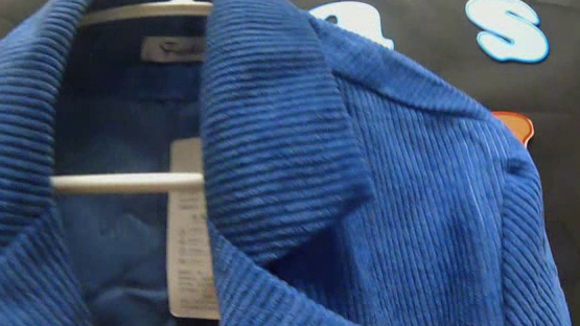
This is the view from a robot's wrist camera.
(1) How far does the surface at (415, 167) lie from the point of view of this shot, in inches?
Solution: 5.6
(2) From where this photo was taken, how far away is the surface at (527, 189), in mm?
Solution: 124
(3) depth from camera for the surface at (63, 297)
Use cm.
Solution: 8.5
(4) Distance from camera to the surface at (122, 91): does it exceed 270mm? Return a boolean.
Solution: False
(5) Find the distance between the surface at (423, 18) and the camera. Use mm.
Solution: 694
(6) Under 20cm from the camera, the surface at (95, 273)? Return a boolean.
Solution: True
